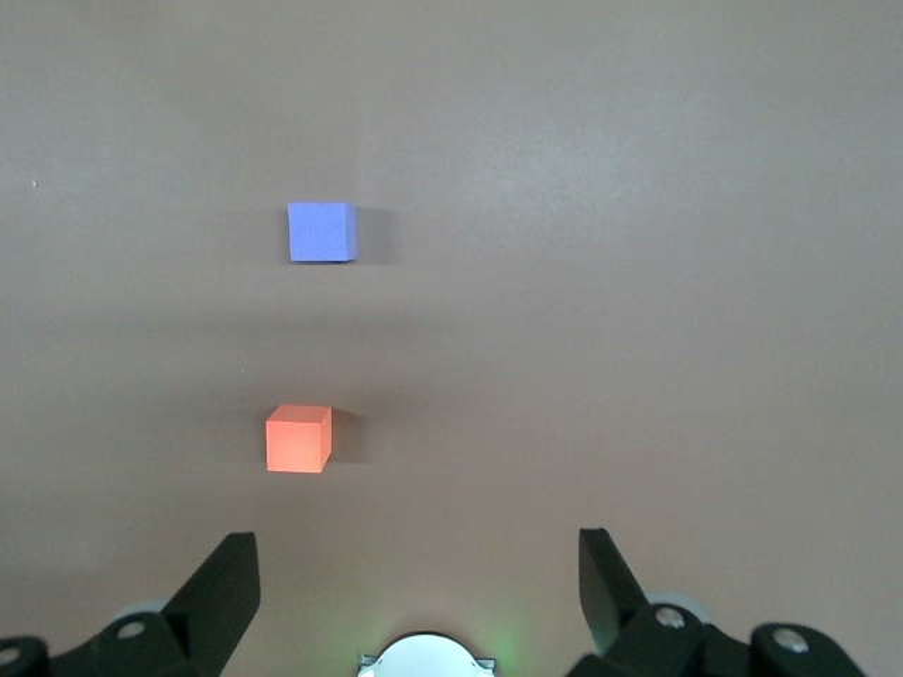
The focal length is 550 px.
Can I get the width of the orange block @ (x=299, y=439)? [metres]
It measures about 0.074 m.
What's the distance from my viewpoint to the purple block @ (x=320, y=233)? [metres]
I'd estimate 0.568 m.
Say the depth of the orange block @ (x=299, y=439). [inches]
Close to 24.1 in.
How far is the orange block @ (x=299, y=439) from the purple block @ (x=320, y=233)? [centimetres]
They're about 22.9 cm apart.
